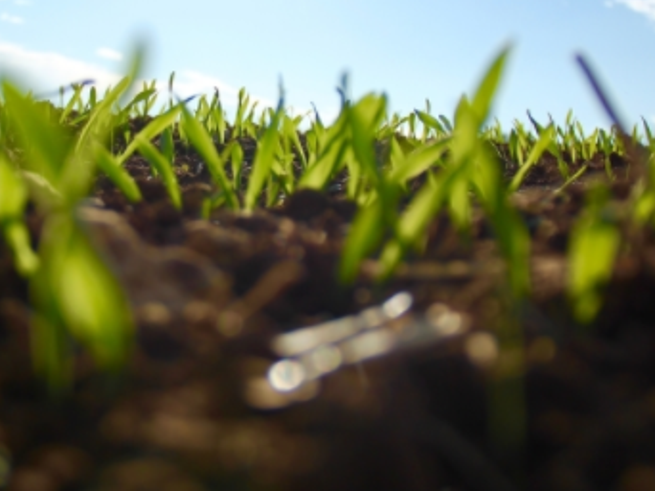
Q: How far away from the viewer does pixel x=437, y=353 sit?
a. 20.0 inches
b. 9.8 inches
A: b.
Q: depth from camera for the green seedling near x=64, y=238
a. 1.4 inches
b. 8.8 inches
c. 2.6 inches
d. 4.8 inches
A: b.
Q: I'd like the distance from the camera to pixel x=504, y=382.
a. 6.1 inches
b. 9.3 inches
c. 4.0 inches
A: b.
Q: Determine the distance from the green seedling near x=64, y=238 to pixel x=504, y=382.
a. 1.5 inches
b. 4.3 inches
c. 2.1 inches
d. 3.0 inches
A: b.
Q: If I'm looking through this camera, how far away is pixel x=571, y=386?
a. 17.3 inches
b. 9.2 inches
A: b.
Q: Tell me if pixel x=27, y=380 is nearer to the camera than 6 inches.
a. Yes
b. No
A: b.
